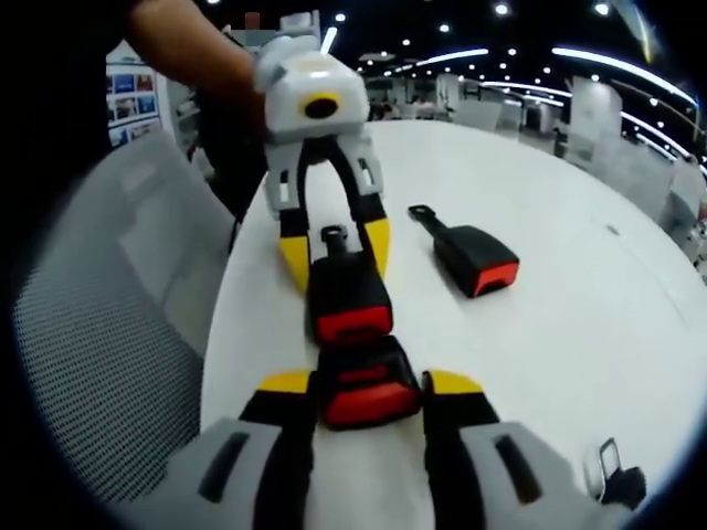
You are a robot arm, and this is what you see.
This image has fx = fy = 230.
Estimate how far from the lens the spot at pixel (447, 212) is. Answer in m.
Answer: 0.274 m.
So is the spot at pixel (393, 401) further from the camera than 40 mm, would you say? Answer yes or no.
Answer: Yes.
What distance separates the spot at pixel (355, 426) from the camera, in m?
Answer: 0.106 m.
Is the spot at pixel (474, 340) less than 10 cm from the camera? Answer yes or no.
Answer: No.
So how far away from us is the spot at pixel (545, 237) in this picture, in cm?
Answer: 22.4 cm.
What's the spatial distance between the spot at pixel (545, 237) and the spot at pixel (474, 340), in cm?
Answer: 19.8 cm.
